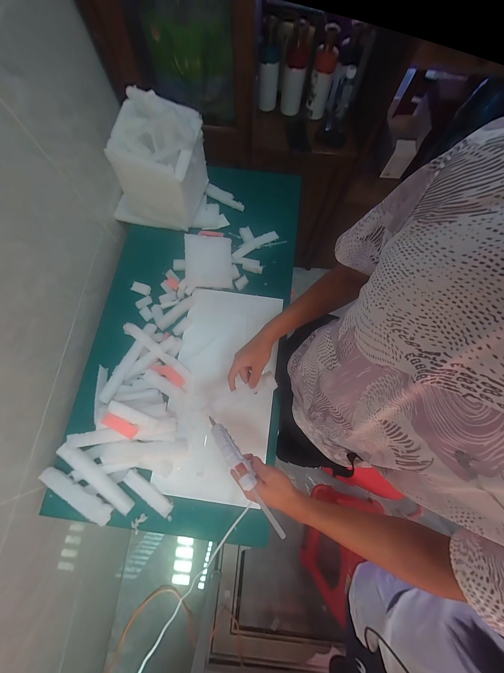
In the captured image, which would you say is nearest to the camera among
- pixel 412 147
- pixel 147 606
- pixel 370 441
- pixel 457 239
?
pixel 457 239

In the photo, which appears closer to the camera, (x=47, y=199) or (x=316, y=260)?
(x=47, y=199)

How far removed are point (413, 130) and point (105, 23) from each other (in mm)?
1141

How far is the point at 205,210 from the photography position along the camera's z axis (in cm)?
85.3

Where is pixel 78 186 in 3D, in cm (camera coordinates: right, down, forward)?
(-48.9, -42.2, 66.4)

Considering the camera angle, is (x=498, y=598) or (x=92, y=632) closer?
(x=498, y=598)

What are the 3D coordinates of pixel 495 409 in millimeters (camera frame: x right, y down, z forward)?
(183, 55, 177)

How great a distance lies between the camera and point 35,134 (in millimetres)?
533

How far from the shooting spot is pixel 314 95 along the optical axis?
2.743 ft

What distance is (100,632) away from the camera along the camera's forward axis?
1.115 m

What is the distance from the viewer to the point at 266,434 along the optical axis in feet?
2.214

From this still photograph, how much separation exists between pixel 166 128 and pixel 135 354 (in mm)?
588

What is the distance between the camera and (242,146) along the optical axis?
0.942 meters

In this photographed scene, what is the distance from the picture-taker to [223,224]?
87.7 centimetres

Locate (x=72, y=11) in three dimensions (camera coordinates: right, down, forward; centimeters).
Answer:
(-45.6, -82.4, 59.8)

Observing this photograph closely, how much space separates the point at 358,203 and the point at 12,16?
1.280 meters

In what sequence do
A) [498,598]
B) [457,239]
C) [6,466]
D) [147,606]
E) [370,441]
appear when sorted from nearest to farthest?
[457,239], [498,598], [370,441], [6,466], [147,606]

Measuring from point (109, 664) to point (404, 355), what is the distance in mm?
1885

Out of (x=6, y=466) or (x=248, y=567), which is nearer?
(x=6, y=466)

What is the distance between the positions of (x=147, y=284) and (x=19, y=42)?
20.57 inches

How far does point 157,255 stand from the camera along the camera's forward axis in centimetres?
76.4

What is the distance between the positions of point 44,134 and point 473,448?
3.094ft

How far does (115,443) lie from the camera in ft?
1.955
